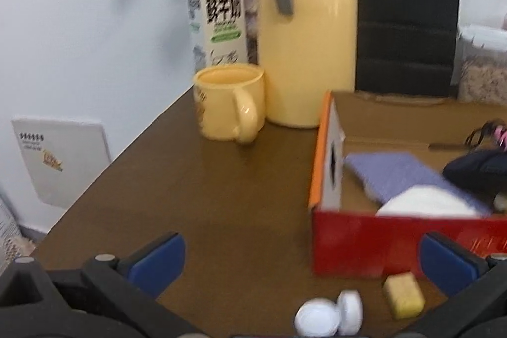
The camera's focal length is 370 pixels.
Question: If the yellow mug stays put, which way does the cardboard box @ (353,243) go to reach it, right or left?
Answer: left

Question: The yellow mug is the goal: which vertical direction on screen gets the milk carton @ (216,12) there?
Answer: down

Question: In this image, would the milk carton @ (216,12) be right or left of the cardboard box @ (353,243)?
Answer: left

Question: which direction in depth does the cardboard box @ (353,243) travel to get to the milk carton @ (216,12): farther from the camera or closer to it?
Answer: farther

